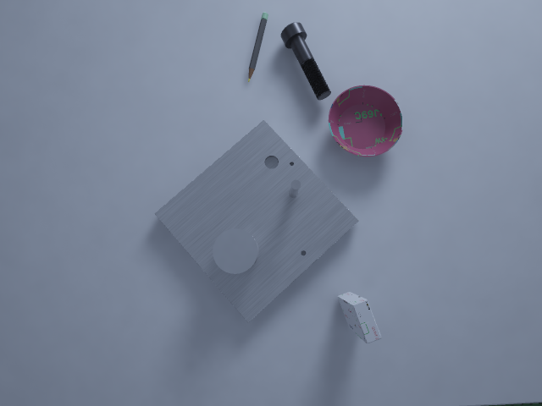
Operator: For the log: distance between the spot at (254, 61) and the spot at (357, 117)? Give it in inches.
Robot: 6.1 inches
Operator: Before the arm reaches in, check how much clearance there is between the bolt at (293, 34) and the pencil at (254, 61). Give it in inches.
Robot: 1.0 inches
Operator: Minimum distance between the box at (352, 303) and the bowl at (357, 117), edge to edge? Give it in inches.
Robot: 6.4 inches
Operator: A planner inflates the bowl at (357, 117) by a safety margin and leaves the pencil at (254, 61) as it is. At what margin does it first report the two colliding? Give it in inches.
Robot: 4.5 inches
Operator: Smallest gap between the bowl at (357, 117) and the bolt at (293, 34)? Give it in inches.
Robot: 0.5 inches
